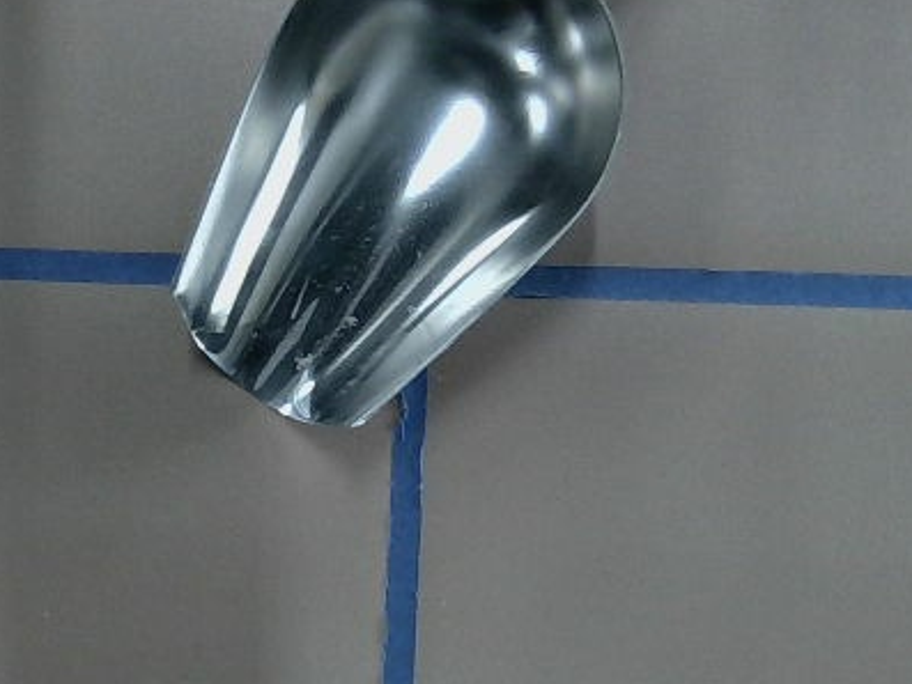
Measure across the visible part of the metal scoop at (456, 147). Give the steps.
Actual size ≈ 9.7 cm
Opposite edges: (266, 59), (587, 207)
Apparent size = √((587 − 266)² + (207 − 59)²) = 353 px
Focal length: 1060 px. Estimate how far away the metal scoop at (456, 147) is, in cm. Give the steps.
Distance = focal length × actual size ÷ apparent size = 1060 × 9.7 ÷ 353 = 29.1 cm
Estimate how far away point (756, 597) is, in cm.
32.1
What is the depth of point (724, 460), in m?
0.321
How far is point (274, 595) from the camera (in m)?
0.333
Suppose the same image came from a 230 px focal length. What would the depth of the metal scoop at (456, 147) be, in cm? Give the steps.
Distance = focal length × actual size ÷ apparent size = 230 × 9.7 ÷ 353 = 6.3 cm
